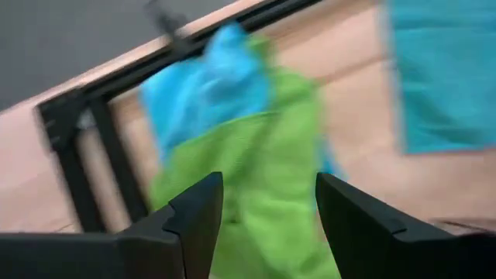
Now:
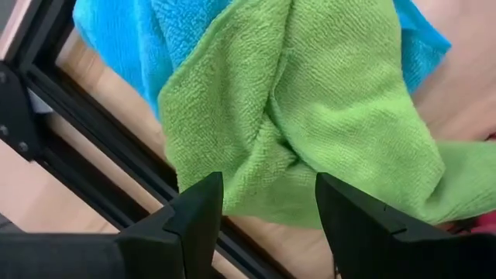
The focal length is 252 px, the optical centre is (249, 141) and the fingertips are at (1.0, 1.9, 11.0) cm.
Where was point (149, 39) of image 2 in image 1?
[185, 117]
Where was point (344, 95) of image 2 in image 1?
[277, 192]
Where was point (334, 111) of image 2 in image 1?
[269, 198]
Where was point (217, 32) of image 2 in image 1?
[224, 131]
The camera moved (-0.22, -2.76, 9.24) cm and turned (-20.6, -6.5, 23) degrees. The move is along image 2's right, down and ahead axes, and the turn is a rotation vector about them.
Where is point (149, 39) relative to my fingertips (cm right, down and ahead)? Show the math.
Match in image 1: (185, 117)
Lens distortion: small
Corrected for the turn = (185, 117) rotated by (20.6, 6.5, -23) degrees = (187, 47)
Parallax in x = 187 - 149 = 38 px
Pixels from centre = 187 - 249 = -62 px
Depth = (focal length * move right - pixels from centre * move ahead) / parallax = (252 * (-0.22) - (-62) * 9.24) / 38 = (-55.44 - (-572.88)) / 38 = 517.44 / 38 = 13.6 cm
Right of the camera = (x - centre x) * depth / focal length = (149 - 249) * 13.6 / 252 = -5.4 cm
Down from the camera = (y - centre y) * depth / focal length = (39 - 141) * 13.6 / 252 = -5.5 cm
Offset = (right, down, depth) - fingertips = (-5.4, -5.5, 13.6) - (1.0, 1.9, 11.0) = (-6.4, -7.4, 2.6) cm
Between the fingers? no
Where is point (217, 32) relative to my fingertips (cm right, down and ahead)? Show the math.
Match in image 1: (224, 131)
Lens distortion: small, but there's too little parallax to triangulate reliably
Depth: about 12.9 cm
Right of the camera = (x - centre x) * depth / focal length = (217 - 249) * 12.9 / 252 = -1.6 cm
Down from the camera = (y - centre y) * depth / focal length = (32 - 141) * 12.9 / 252 = -5.6 cm
Offset = (right, down, depth) - fingertips = (-1.6, -5.6, 12.9) - (1.0, 1.9, 11.0) = (-2.6, -7.5, 1.9) cm
Between the fingers? no
